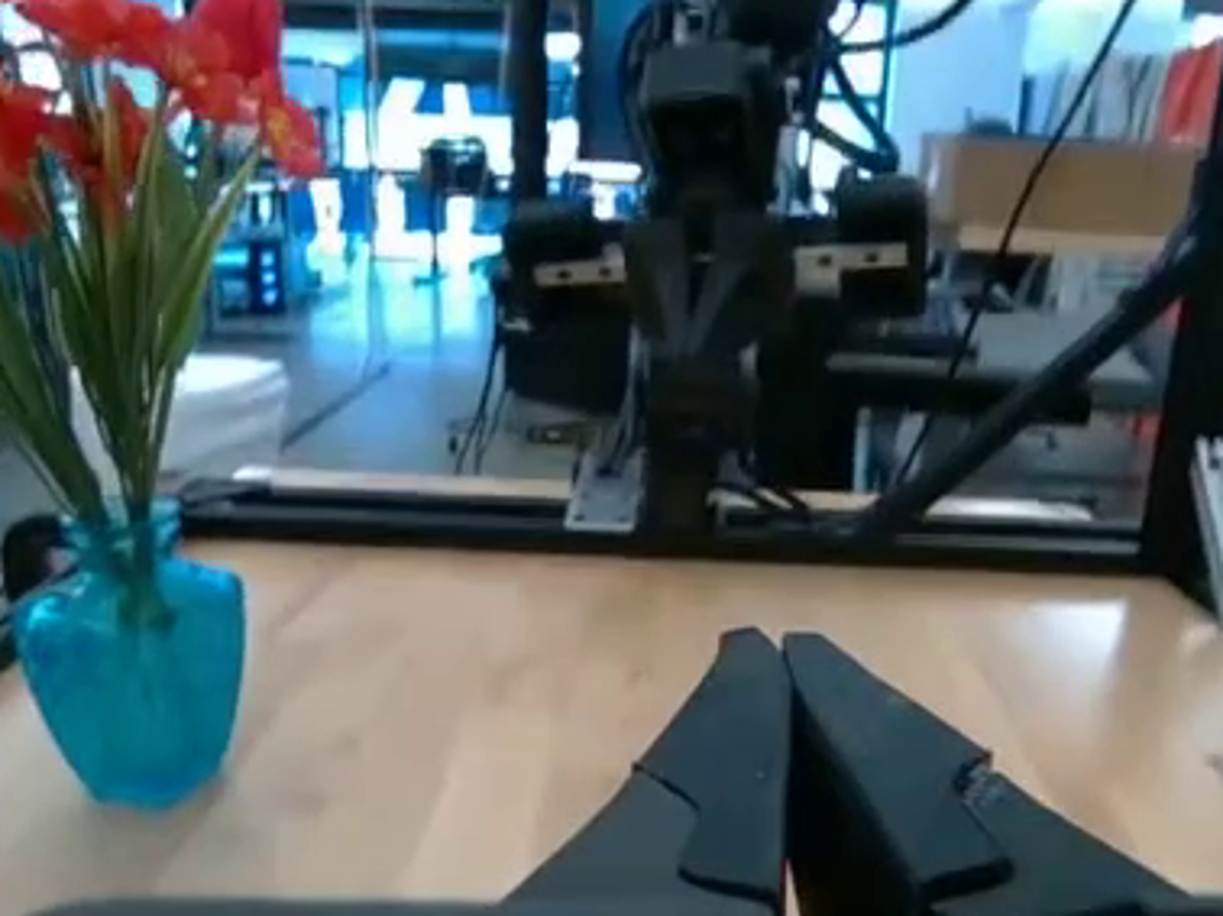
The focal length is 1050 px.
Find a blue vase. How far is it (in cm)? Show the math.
Location: (134, 626)
Edges: (109, 523), (169, 805)
Apparent span = √((169 - 109)² + (805 - 523)²) = 288 px
Real span ≈ 12.6 cm
Depth = focal length · real span / apparent span = 1050 · 12.6 / 288 = 45.9 cm
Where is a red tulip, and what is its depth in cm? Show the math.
Location: (234, 11)
Edges: (198, 27), (279, 27)
Apparent span = 279 - 198 = 81 px
Real span ≈ 2.7 cm
Depth = focal length · real span / apparent span = 1050 · 2.7 / 81 = 35.0 cm
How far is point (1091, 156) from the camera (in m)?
2.177
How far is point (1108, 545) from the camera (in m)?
0.783
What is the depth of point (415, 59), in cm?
467.9
